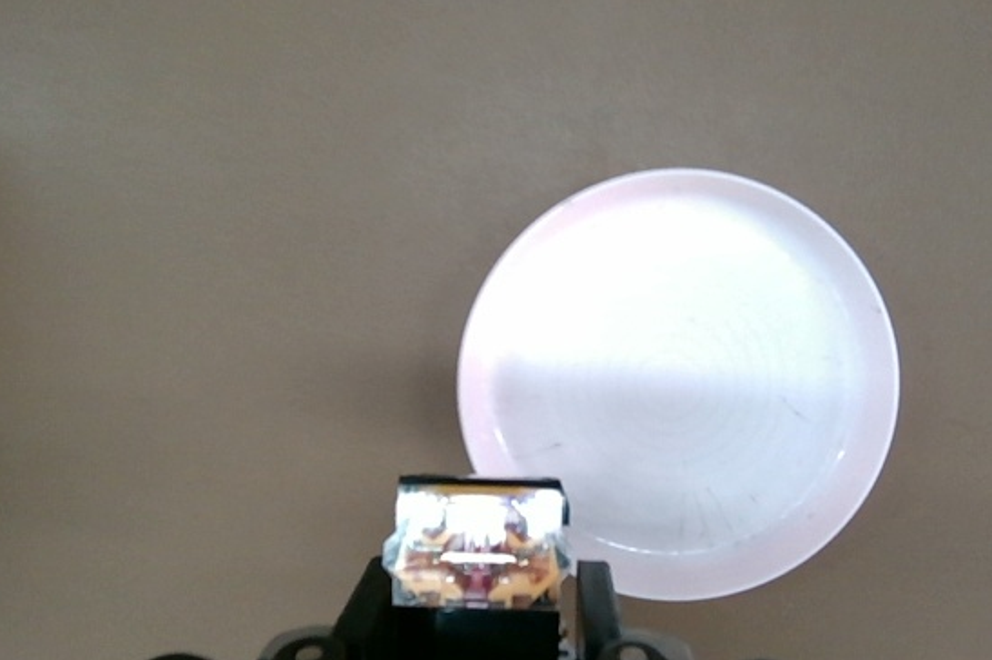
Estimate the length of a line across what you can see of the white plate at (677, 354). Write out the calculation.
Actual size: about 18.4 cm
Opposite edges: (521, 236), (849, 516)
Size in pixels = sqrt((849 - 521)^2 + (516 - 236)^2) = 431 px
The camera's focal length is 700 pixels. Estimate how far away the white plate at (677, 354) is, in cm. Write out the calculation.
Depth = focal length * actual size / size in pixels = 700 * 18.4 / 431 = 29.9 cm
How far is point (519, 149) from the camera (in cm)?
31.0
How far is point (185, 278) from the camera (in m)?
0.328
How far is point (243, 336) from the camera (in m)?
0.329
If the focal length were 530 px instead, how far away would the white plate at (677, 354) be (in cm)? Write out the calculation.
Depth = focal length * actual size / size in pixels = 530 * 18.4 / 431 = 22.6 cm
